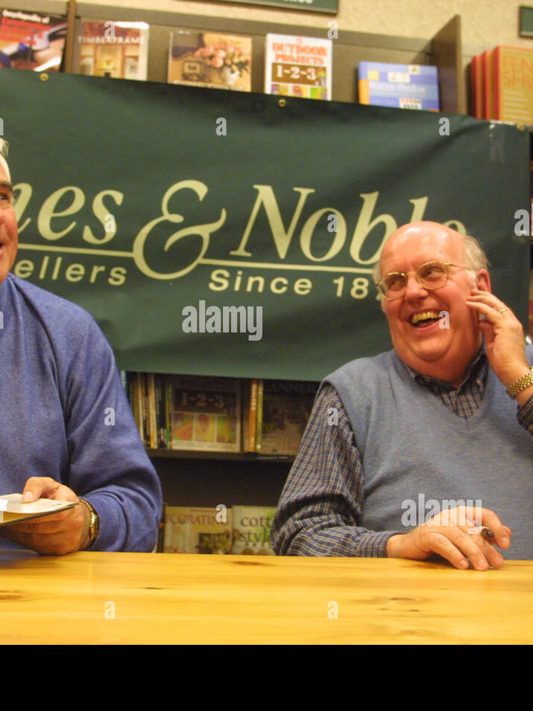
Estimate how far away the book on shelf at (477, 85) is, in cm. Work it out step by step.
Edge pixels: (477, 55), (477, 118)
True span ≈ 23.7 cm
Span in the image = 118 − 55 = 63 px
Focal length ≈ 790 px
Depth = focal length × true span / span in the image = 790 × 23.7 / 63 = 297.2 cm
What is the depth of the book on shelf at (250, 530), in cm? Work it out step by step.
Edge pixels: (253, 506), (253, 555)
True span ≈ 16.4 cm
Span in the image = 555 − 506 = 49 px
Depth = focal length × true span / span in the image = 790 × 16.4 / 49 = 264.4 cm
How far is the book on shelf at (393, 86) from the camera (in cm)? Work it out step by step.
Edge pixels: (357, 83), (439, 89)
True span ≈ 29.6 cm
Span in the image = √((439 − 357)² + (89 − 83)²) = 82 px
Depth = focal length × true span / span in the image = 790 × 29.6 / 82 = 285.2 cm
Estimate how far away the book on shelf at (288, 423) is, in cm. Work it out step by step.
Edge pixels: (288, 381), (288, 457)
True span ≈ 26.2 cm
Span in the image = 457 − 381 = 76 px
Depth = focal length × true span / span in the image = 790 × 26.2 / 76 = 272.3 cm
